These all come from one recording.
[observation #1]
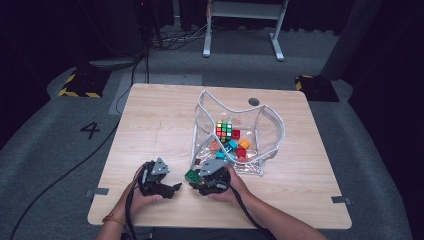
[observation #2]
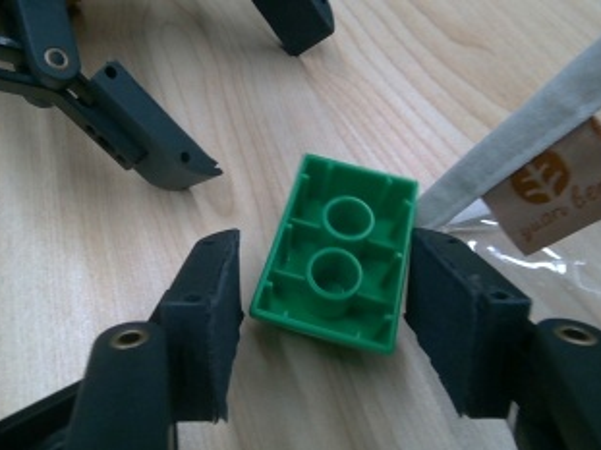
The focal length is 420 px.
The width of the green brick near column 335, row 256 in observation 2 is 28 millimetres.
